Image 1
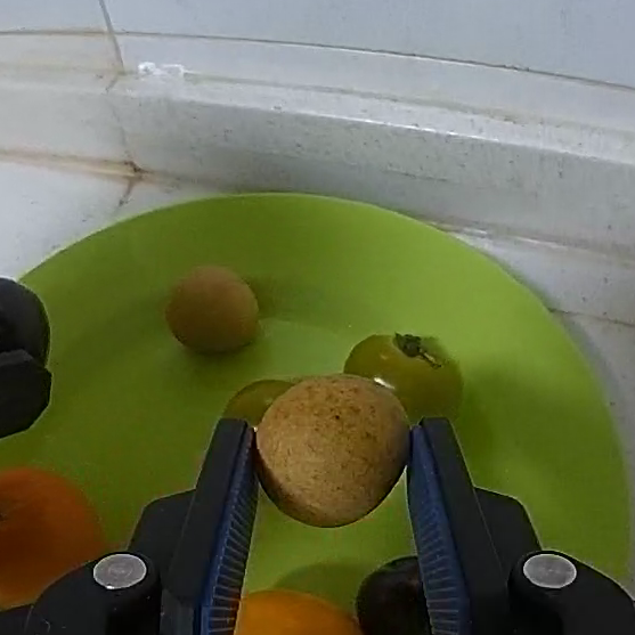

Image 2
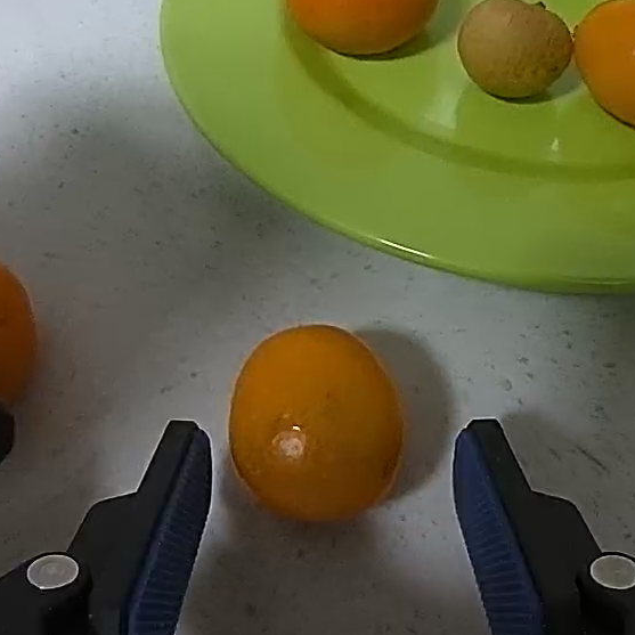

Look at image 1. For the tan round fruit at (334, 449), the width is 24 millimetres.
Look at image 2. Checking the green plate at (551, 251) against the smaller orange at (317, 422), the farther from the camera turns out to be the green plate.
